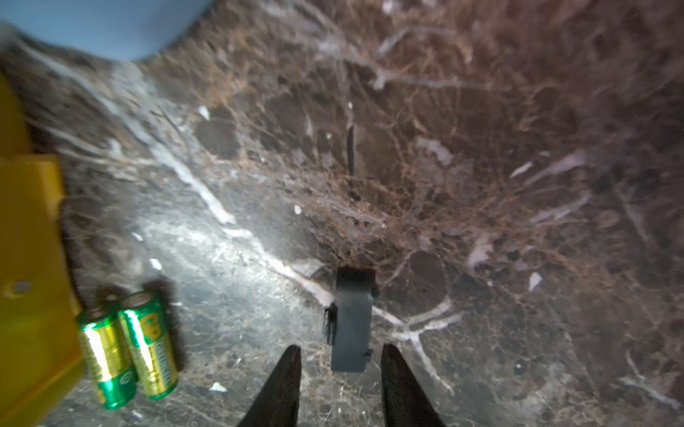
If a tool sits on the right side of the clock at column 104, row 25 in the camera's view and pushes it sideways, will the clock at column 104, row 25 move away from the gripper?
Answer: yes
Which half of the photo should I crop off to remove the clock at column 104, row 25, right or left?
Answer: left
